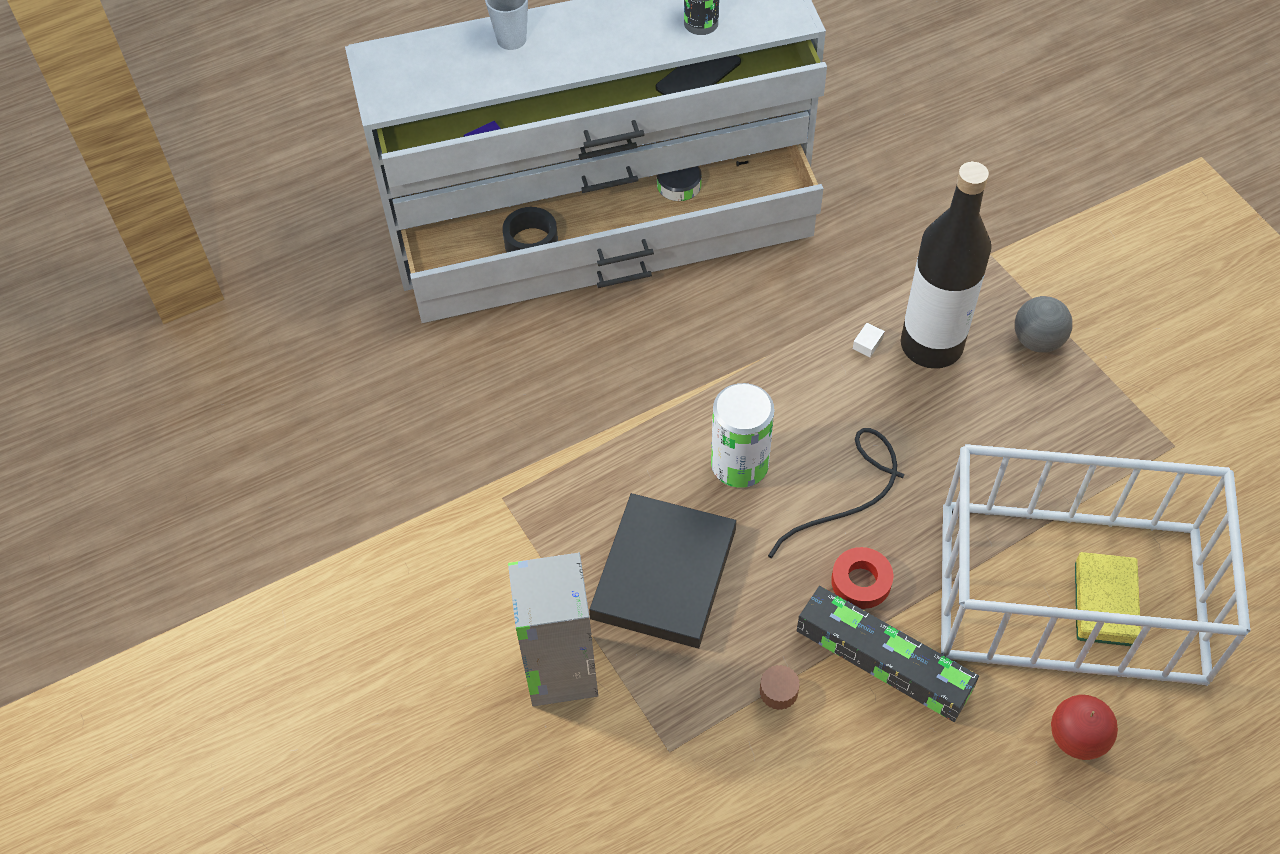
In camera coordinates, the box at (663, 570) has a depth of 1.63 metres.
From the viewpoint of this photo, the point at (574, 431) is 2.70 metres away.
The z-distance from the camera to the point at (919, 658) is 1.55 metres.
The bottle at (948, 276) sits 1.65 metres from the camera.
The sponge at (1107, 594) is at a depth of 1.60 metres.
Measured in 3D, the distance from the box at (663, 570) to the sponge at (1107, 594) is 0.47 metres.
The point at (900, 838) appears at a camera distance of 1.50 metres.
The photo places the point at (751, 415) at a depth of 1.62 metres.
